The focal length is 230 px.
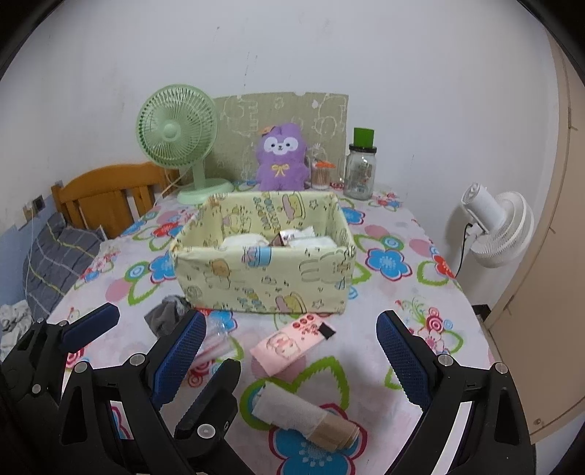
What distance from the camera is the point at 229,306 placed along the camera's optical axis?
0.256 m

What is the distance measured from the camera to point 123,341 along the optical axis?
214mm

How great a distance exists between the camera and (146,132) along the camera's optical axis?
0.405 m

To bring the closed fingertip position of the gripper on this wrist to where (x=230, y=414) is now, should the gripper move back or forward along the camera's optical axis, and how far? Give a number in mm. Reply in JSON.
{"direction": "back", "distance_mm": 52}

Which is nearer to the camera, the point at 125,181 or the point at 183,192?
the point at 183,192

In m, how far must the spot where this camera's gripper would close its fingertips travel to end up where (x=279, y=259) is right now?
0.086

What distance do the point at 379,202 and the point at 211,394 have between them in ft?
1.868

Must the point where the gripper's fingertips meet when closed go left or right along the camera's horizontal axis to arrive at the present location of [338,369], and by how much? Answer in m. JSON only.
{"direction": "right", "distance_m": 0.047}

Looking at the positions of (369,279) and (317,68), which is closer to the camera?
(369,279)

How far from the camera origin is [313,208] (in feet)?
1.101

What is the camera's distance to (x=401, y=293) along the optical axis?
0.943ft

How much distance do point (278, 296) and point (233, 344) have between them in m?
0.076

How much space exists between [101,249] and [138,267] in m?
0.478

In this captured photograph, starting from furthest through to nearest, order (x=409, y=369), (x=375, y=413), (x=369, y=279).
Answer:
1. (x=369, y=279)
2. (x=375, y=413)
3. (x=409, y=369)

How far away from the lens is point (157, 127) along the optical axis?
1.295 feet

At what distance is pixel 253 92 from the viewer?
1.755 ft

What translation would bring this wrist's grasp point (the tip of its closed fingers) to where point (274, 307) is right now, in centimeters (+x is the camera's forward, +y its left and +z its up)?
(12.3, 2.0, -2.8)

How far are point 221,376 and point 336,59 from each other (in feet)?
2.364

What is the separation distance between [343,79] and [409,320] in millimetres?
625

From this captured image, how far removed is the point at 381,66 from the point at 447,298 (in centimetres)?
63.0

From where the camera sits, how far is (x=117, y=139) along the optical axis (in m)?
0.599

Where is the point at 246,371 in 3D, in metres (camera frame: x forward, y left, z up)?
(0.204, 0.045, -0.124)

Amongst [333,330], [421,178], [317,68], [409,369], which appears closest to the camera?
[409,369]

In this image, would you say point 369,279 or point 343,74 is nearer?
point 369,279

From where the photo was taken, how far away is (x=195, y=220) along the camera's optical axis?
27.2cm

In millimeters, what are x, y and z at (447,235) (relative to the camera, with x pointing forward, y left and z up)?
(734, -618, 60)

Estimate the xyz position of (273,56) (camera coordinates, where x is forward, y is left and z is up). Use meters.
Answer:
(0.465, 0.049, 0.553)
